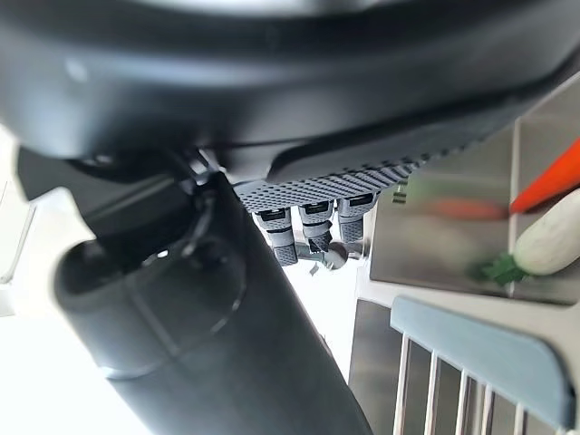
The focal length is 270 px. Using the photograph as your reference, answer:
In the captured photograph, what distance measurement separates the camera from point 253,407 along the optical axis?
6.7cm

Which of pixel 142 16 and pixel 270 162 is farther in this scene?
pixel 270 162

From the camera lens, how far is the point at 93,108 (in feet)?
0.161

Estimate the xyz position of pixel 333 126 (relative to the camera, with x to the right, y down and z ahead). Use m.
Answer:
(0.010, -0.022, 0.061)

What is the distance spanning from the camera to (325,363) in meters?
0.081

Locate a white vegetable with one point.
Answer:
(554,244)

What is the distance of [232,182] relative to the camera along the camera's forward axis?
7.5 cm

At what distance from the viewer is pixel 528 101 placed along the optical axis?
6.3 cm

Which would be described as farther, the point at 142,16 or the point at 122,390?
the point at 122,390

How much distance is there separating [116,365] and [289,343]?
0.040 m

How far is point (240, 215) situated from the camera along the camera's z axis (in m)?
0.065

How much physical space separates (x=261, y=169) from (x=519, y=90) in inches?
2.41

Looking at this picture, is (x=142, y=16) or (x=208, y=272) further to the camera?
(x=208, y=272)

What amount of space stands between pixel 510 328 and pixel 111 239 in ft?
0.425

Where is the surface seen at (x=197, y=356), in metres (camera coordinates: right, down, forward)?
(-0.021, 0.030, 0.063)

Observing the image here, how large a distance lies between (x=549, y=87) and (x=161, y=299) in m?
0.098

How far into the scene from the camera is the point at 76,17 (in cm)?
3.9

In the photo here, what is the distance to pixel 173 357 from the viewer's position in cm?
6.2
